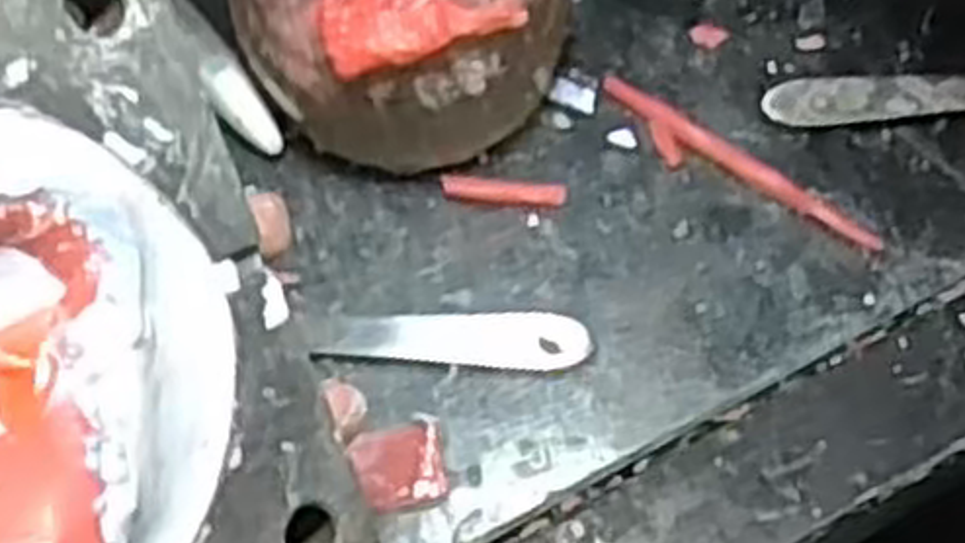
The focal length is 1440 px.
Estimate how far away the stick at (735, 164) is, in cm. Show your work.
Edges: (601, 87), (874, 254)
Real size ≈ 7.8 cm
Apparent size = √((874 - 601)² + (254 - 87)²) = 320 px
Distance = focal length · real size / apparent size = 1440 · 7.8 / 320 = 35.1 cm
